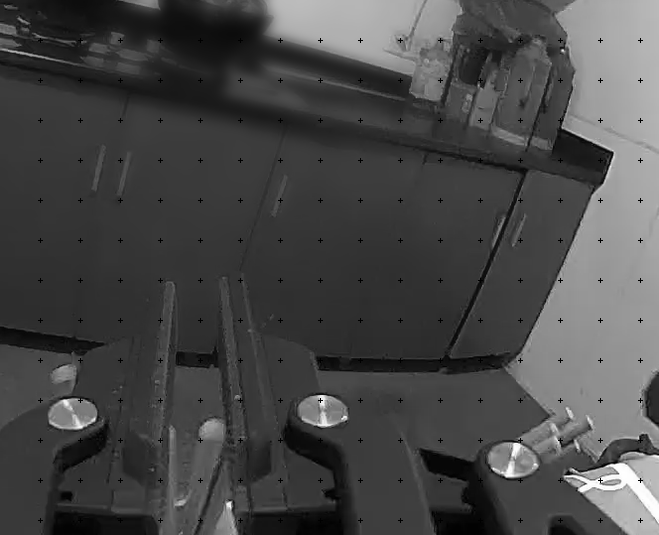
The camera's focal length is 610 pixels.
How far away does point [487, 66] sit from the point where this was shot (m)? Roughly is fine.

2.0

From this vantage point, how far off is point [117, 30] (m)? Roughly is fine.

1.5

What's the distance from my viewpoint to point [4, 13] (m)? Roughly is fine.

1.3

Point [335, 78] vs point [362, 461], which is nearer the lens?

point [362, 461]

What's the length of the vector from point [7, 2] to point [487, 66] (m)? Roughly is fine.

1.6

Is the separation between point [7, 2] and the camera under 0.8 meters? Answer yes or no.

No

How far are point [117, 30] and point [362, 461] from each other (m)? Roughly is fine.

1.7

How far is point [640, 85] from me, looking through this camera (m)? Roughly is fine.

1.8

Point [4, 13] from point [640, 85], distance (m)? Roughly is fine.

2.0

